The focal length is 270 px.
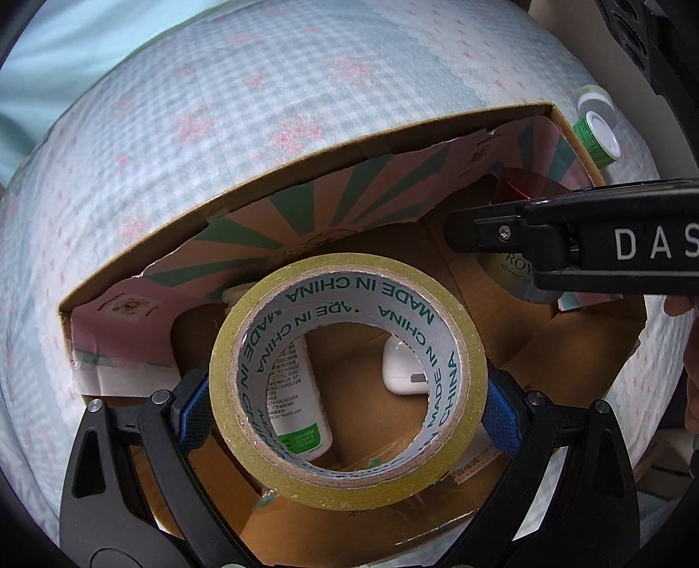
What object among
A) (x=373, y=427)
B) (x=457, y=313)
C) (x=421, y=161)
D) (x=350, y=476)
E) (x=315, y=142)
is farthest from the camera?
(x=315, y=142)

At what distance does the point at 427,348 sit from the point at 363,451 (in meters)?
0.12

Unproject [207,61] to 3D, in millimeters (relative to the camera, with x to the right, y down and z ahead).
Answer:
(-169, -246, 215)

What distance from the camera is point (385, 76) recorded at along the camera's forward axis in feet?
0.72

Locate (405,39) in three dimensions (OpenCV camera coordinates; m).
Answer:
(0.068, -0.279, 0.234)

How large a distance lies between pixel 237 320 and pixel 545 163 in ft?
0.67

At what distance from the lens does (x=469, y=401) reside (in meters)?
0.07

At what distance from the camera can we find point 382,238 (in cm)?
18.5

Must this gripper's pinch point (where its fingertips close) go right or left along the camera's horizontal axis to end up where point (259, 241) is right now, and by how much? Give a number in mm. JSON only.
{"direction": "left", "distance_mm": 44}

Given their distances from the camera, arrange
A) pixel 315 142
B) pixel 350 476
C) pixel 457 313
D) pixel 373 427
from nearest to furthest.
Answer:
pixel 350 476, pixel 457 313, pixel 373 427, pixel 315 142

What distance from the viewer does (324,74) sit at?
0.706 ft

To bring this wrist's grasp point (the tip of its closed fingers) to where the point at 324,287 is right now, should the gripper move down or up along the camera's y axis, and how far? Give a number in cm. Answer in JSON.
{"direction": "up", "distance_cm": 2.8}

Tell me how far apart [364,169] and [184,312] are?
153 mm

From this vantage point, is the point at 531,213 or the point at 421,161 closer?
the point at 531,213

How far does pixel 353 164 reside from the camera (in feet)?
0.34

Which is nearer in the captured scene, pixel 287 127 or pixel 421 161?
pixel 421 161

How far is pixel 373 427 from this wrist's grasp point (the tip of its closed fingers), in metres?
0.09

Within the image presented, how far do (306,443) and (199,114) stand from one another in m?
0.28

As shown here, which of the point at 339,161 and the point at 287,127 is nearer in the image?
the point at 339,161

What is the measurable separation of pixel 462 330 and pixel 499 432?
0.04 meters

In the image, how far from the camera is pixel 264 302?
0.304 ft

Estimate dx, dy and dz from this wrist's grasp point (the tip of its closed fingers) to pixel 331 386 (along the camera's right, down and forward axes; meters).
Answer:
(-0.012, 0.044, 0.037)

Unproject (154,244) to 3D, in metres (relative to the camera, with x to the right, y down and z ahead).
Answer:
(-0.078, -0.010, 0.087)

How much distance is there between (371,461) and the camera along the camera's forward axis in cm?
14.0

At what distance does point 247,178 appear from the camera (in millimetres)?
191

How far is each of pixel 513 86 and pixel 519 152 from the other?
0.18m

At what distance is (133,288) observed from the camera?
9.7cm
